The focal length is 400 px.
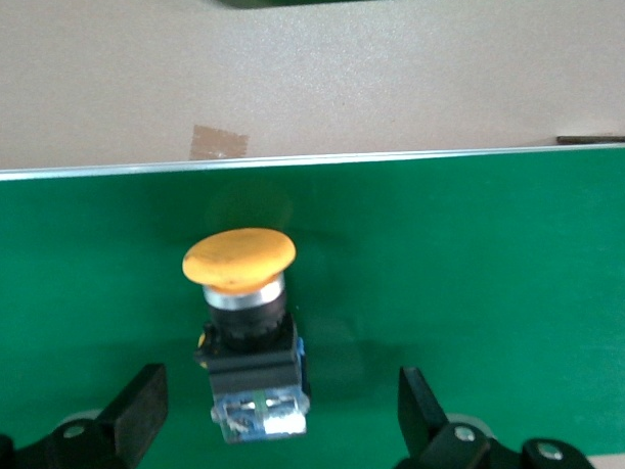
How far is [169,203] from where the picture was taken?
5.96 inches

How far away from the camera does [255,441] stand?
179mm

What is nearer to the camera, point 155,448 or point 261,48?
point 155,448

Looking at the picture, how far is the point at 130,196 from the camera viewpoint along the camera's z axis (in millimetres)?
150

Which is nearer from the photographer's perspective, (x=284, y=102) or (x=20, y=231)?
(x=20, y=231)

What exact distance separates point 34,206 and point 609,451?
0.917ft

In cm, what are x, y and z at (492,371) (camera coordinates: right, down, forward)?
(8.1, 6.2, 17.8)

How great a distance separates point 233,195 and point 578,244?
0.144 meters

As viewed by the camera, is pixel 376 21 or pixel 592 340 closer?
pixel 592 340

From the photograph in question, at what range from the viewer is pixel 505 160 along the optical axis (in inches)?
6.07

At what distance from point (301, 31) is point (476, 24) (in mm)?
92

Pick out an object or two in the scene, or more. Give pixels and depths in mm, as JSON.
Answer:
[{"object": "yellow-capped button", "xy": [247, 328], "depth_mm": 143}]

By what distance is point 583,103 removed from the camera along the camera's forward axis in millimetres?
219

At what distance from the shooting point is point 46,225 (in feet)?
0.497

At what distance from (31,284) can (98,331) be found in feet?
0.105

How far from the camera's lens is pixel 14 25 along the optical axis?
7.70 inches

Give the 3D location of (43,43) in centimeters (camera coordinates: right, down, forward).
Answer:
(-13.6, -9.7, 19.8)

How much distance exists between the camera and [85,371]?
16.7cm
